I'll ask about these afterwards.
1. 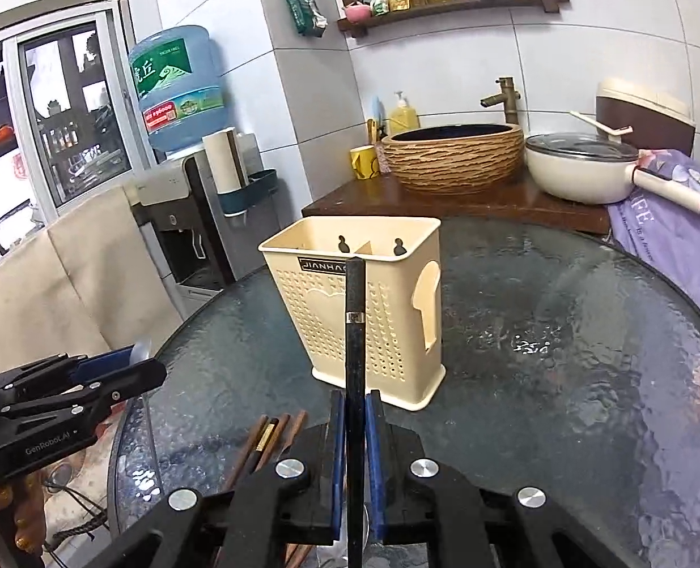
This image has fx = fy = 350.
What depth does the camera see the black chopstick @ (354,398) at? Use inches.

4.4

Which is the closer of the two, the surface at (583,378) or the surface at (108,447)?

surface at (583,378)

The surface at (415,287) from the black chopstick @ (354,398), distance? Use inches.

5.6

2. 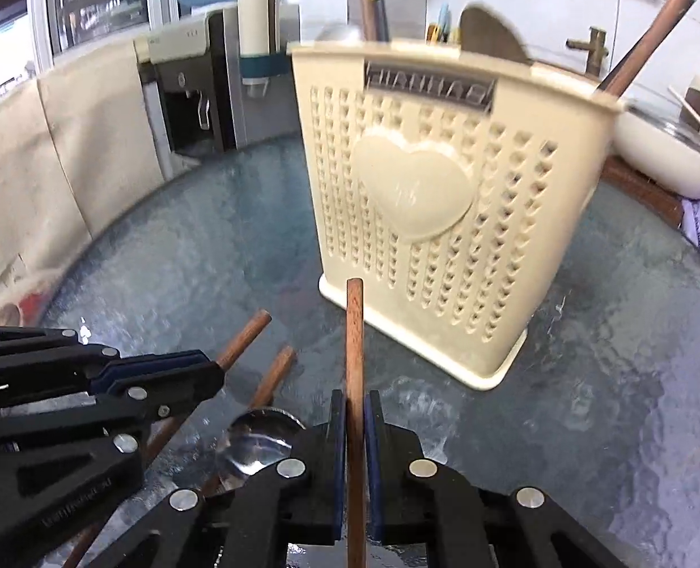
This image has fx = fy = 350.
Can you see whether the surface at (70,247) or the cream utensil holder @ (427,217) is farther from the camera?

surface at (70,247)

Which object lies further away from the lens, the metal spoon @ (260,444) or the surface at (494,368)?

surface at (494,368)

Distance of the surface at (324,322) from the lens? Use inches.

8.6

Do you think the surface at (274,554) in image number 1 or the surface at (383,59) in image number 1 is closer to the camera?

surface at (274,554) in image number 1

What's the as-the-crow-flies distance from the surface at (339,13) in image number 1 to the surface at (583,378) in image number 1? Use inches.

52.3

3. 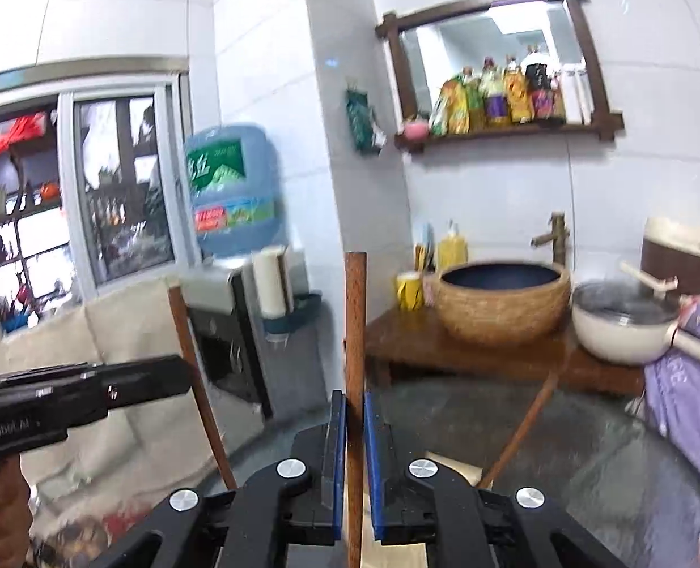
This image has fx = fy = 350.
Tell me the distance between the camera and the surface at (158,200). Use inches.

42.8

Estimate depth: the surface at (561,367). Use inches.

24.7

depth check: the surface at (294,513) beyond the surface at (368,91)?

Nope.

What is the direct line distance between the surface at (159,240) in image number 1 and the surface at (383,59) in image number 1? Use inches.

39.1

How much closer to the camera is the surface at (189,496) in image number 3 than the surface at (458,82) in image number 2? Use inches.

1.4

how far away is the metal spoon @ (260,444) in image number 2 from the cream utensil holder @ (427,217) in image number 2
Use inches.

4.8

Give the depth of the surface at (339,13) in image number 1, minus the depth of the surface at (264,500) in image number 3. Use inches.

36.6

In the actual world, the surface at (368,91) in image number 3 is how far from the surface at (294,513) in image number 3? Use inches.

48.0

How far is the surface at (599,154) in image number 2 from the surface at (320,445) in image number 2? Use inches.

4.7

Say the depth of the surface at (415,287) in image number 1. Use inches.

9.5

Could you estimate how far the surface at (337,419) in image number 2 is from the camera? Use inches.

3.9

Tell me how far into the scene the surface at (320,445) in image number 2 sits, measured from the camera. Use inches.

3.5

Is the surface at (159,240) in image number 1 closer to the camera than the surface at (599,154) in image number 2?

Nope.

